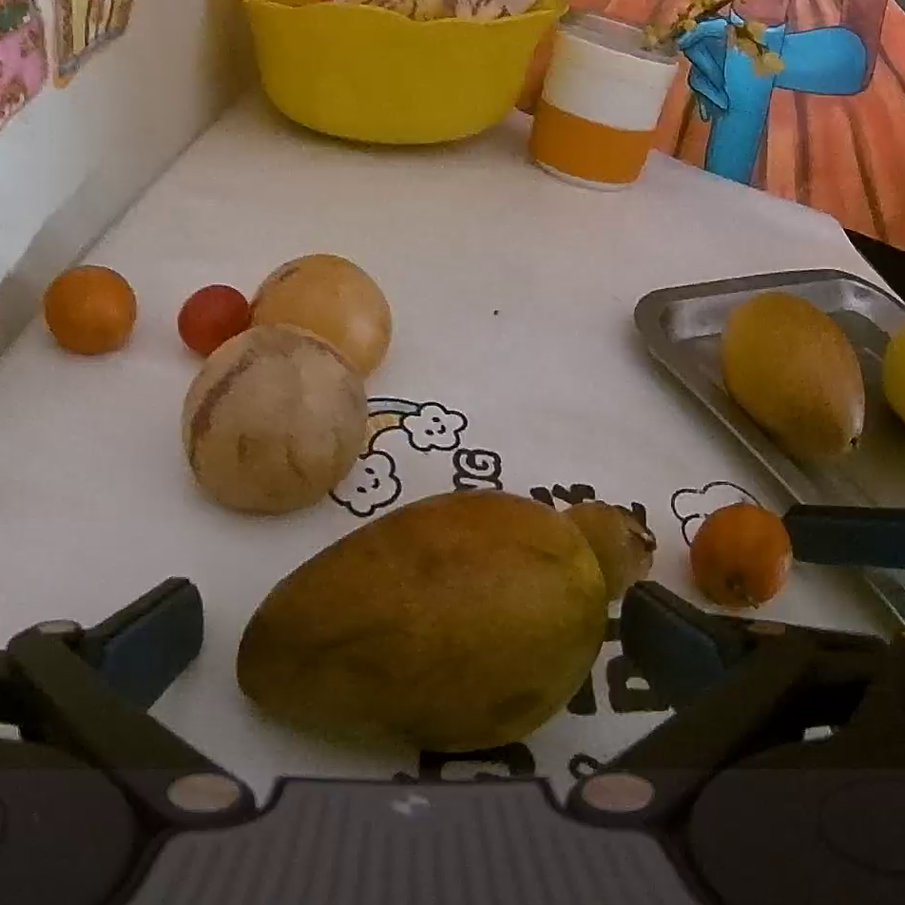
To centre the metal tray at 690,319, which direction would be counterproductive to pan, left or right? Left.
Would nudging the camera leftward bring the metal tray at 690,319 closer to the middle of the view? No.
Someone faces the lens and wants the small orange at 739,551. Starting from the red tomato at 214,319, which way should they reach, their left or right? Left.
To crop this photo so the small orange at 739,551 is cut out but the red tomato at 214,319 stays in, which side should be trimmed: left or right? Right.
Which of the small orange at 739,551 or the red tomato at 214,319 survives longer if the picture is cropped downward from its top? The small orange.
